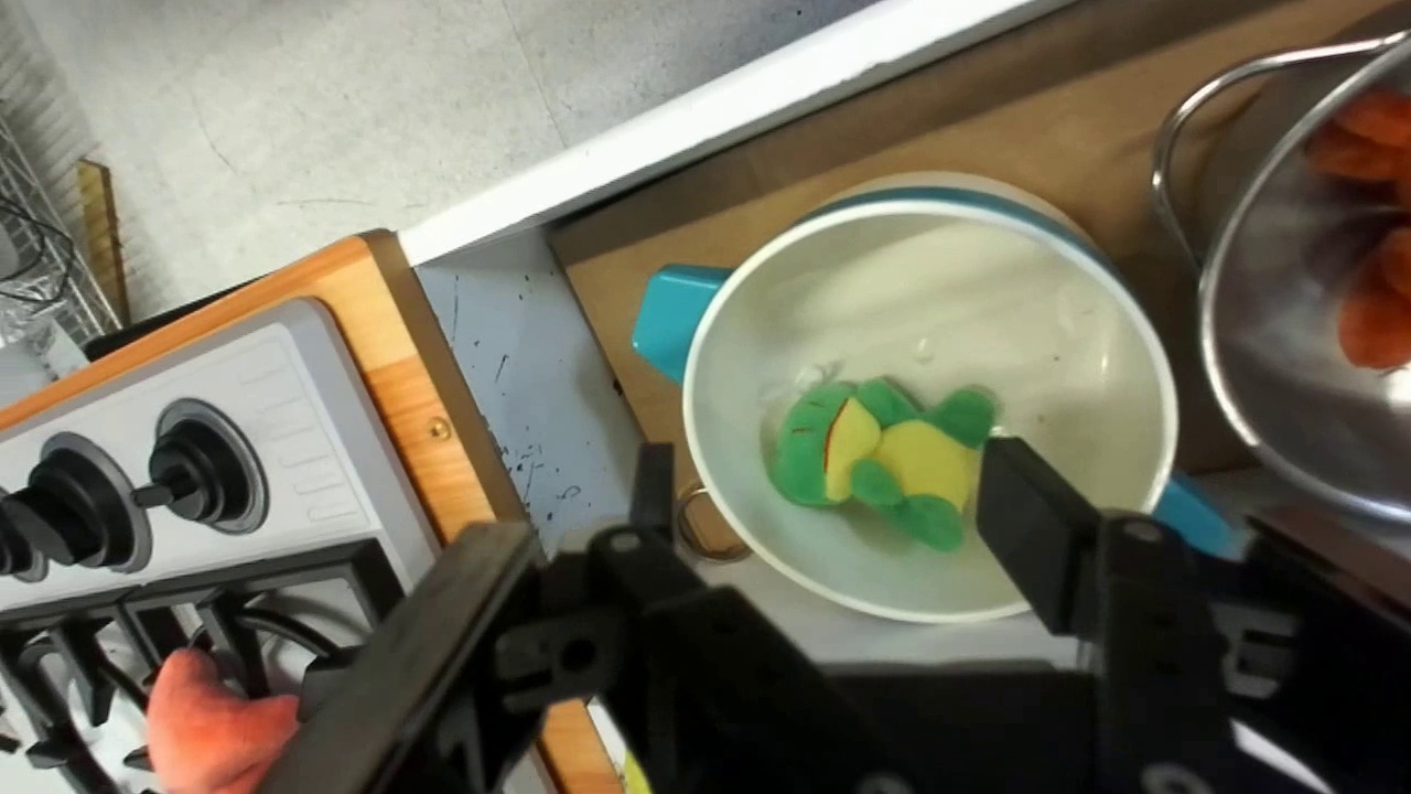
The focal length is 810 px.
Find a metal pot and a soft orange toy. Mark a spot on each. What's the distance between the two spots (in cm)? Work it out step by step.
Metal pot: at (1291, 224), depth ≈ 20.5 cm
Soft orange toy: at (217, 735), depth ≈ 25.8 cm
Gap across the image ≈ 33.9 cm
Depth gap = 25.8 − 20.5 = 5.3 cm
Total distance = √(gap across the image² + depth gap²) = √(33.9² + 5.3²) = 34.3 cm
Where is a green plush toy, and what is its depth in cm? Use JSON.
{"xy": [884, 453], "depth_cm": 25.5}
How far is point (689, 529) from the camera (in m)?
0.330
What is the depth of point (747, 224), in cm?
27.4
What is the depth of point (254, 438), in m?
0.257
